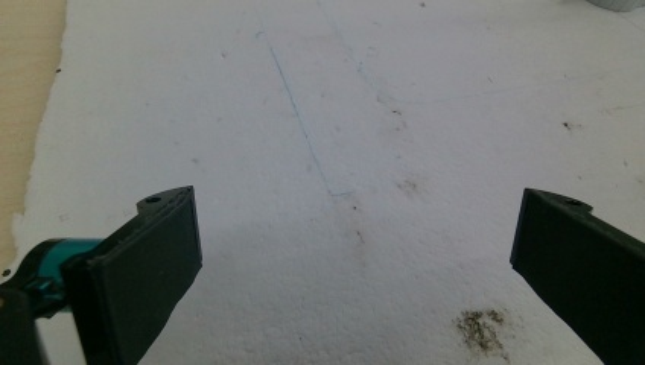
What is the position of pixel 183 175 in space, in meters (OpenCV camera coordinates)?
(-0.070, -0.004, 0.167)

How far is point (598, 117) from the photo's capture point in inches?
8.80

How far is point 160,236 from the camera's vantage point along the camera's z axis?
0.074 meters

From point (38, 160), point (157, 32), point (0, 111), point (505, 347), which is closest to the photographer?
point (505, 347)

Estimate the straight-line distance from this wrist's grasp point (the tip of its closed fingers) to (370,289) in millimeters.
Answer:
50

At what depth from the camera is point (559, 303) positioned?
0.079m

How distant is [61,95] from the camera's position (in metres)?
0.189

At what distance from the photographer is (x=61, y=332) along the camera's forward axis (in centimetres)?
10.5

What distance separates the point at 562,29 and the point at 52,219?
0.389m

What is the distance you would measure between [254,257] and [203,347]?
0.130ft

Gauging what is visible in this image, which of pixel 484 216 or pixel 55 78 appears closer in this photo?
pixel 484 216

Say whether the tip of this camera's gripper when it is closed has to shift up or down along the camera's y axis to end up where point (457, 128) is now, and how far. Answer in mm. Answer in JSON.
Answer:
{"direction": "up", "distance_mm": 41}

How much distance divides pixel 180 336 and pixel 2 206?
0.113m

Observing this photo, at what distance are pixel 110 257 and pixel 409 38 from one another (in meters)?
0.256

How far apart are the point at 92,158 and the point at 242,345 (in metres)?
0.121

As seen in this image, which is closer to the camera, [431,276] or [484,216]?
[431,276]

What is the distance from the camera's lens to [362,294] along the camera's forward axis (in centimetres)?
14.2

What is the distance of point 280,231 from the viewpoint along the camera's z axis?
0.155 m

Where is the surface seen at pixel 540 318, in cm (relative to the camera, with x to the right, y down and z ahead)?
(9.5, 6.0, 14.3)

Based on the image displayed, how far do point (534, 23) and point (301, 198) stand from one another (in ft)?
0.899

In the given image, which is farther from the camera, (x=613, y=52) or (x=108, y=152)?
(x=613, y=52)

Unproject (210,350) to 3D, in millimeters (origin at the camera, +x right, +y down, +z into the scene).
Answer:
(-42, 64, 124)

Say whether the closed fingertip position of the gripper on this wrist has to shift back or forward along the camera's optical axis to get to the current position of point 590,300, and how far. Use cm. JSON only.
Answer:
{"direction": "back", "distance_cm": 4.3}

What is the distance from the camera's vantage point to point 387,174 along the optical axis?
17.9cm

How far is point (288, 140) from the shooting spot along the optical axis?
0.610ft

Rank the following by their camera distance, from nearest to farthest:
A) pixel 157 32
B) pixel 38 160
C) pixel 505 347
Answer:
pixel 505 347
pixel 38 160
pixel 157 32

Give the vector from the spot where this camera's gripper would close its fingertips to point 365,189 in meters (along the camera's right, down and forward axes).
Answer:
(0.013, -0.004, 0.059)
